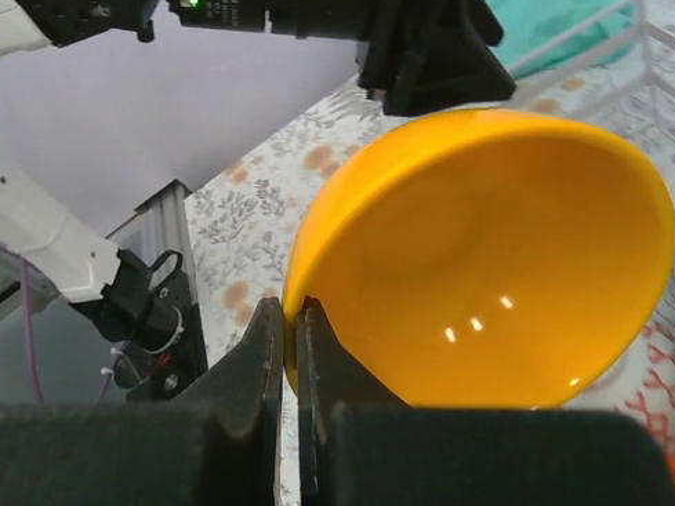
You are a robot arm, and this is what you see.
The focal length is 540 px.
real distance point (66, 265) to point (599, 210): 50.0 cm
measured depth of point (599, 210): 16.2 cm
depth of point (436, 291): 19.8 cm
